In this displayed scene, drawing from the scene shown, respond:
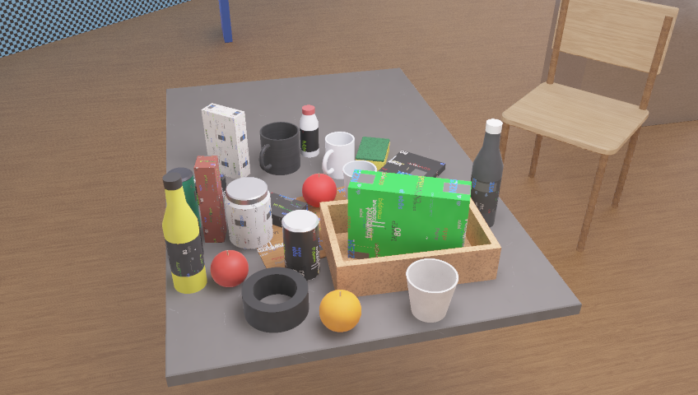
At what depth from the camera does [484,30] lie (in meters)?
4.514

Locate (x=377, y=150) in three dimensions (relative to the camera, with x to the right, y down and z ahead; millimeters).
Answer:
(68, -113, 1520)

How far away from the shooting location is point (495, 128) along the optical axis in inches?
47.40

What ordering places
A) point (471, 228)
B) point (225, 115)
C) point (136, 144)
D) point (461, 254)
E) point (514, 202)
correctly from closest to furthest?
point (461, 254) < point (471, 228) < point (225, 115) < point (514, 202) < point (136, 144)

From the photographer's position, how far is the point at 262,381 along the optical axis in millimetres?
1935

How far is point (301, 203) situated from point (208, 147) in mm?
284

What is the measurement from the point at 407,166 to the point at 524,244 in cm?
34.5

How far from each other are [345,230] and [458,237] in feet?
0.821

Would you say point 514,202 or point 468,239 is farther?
point 514,202

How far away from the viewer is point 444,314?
109.7cm

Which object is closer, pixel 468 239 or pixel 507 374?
pixel 468 239

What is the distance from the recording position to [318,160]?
5.063 ft

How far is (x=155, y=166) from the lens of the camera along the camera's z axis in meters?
2.968

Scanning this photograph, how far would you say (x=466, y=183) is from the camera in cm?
114.9

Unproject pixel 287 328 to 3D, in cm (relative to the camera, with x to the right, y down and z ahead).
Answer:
(-10.4, 22.2, 107.6)

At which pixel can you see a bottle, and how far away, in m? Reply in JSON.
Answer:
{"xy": [182, 239], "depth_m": 1.084}

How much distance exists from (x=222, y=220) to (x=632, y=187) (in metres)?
2.190

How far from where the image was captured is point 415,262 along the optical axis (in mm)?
1104
